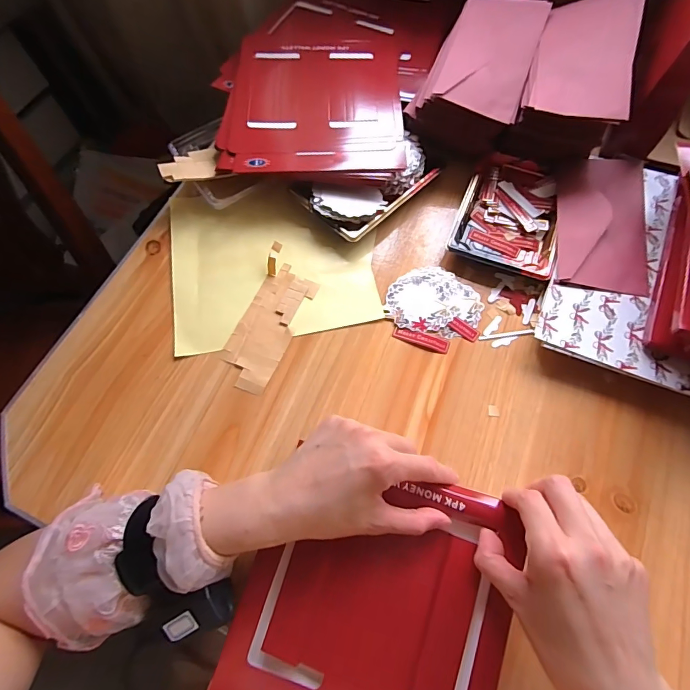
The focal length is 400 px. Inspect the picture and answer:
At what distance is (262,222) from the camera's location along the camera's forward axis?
0.482m

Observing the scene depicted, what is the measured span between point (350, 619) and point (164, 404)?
0.833ft

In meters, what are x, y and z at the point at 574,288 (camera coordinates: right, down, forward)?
(0.233, -0.058, 0.407)

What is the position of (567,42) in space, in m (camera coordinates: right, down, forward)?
(0.252, -0.343, 0.454)

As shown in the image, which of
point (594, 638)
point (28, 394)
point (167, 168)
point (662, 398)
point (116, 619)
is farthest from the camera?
point (167, 168)

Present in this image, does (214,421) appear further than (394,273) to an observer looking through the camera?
No

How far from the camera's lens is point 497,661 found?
28.8 cm

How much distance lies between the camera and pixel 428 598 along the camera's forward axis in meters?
0.302

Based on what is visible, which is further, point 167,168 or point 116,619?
point 167,168

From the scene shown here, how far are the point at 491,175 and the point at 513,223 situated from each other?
0.075 metres

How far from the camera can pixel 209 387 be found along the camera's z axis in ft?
1.323

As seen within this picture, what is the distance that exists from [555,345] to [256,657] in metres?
0.363

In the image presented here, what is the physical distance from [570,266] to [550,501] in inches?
9.70

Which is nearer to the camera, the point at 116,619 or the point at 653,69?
the point at 116,619

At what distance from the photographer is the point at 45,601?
0.272 metres

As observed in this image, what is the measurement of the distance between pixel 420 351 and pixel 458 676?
0.262 meters

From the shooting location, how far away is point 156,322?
43.1 centimetres

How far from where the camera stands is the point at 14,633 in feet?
0.886

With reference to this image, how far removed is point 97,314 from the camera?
1.442ft

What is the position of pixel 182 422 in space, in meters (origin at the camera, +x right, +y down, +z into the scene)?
(-0.158, 0.075, 0.390)

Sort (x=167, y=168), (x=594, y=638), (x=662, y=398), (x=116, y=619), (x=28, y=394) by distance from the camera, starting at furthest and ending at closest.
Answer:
(x=167, y=168) → (x=28, y=394) → (x=662, y=398) → (x=116, y=619) → (x=594, y=638)

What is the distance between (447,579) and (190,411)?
0.271 meters

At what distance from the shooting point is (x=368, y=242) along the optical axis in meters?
0.468
